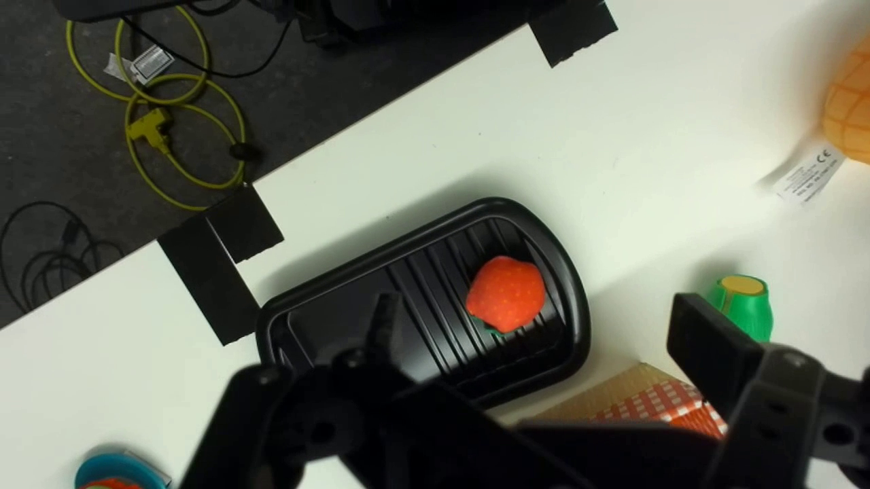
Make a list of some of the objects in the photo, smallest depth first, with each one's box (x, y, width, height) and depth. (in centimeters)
green plastic object: [706, 275, 67, 67], 33.7 cm
red toy strawberry: [466, 256, 80, 78], 34.2 cm
red checkered box: [535, 363, 192, 76], 34.4 cm
black tray: [256, 198, 335, 210], 38.8 cm
black cable: [0, 200, 124, 113], 135.8 cm

